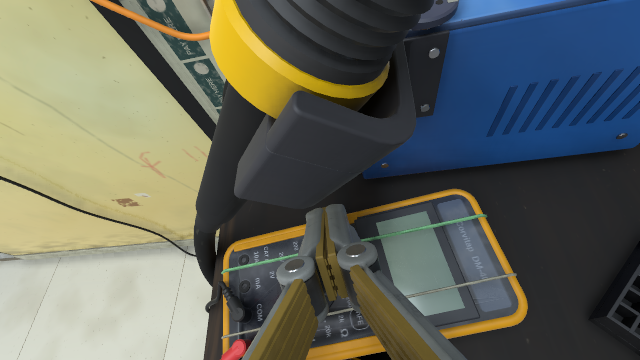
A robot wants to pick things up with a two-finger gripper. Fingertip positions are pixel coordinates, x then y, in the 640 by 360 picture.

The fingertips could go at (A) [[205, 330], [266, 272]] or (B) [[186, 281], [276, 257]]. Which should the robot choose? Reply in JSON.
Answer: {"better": "A", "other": "slips"}

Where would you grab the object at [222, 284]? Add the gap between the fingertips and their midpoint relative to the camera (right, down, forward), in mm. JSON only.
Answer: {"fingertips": [[218, 321], [252, 283]], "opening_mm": 32, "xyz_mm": [-56, 82, 192]}

